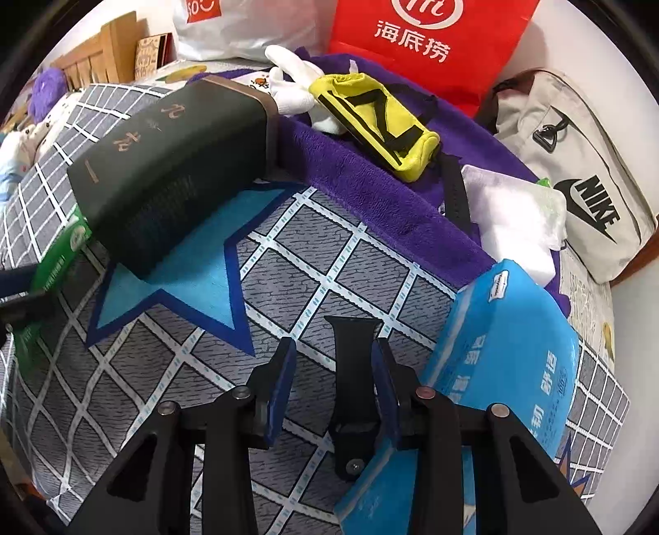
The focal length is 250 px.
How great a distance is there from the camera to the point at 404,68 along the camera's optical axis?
23.0 centimetres

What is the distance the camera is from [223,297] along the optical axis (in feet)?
0.41

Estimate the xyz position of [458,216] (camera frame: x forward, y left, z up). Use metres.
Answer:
(0.173, -0.094, 0.048)

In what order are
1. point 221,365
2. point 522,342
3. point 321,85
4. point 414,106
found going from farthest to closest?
point 414,106, point 321,85, point 221,365, point 522,342

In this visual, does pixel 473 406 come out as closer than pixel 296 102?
Yes

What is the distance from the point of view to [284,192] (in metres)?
0.16

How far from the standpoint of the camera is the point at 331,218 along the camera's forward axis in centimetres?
16.0

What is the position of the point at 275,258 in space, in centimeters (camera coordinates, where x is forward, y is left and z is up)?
(14.1, 3.4, 1.2)

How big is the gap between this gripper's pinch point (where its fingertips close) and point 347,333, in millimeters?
11

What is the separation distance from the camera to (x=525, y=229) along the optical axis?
144mm

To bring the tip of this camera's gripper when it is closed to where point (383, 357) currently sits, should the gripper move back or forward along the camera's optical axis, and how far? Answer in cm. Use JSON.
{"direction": "back", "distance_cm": 2.9}

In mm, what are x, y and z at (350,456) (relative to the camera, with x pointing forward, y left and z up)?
(109, -8, -92)

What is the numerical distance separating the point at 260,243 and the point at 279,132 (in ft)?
0.24

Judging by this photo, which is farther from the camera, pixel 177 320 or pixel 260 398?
pixel 177 320

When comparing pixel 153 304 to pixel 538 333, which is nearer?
pixel 538 333

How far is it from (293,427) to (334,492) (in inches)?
1.75

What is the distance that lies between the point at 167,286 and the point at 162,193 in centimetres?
5.4

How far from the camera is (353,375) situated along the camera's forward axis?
0.420 feet

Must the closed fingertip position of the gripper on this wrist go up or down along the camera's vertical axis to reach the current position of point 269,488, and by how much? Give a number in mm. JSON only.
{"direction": "down", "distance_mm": 68}

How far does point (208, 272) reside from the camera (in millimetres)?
131

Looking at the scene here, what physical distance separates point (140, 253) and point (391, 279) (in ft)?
0.48

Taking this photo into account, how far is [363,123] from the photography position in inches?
6.07

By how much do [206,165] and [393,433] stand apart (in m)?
0.14

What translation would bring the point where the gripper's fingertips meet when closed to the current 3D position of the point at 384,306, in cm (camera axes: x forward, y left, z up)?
(1.8, -2.8, 2.1)

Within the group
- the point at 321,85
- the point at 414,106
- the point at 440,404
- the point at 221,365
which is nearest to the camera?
the point at 440,404

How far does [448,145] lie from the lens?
9.15 inches

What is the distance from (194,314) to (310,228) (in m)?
0.09
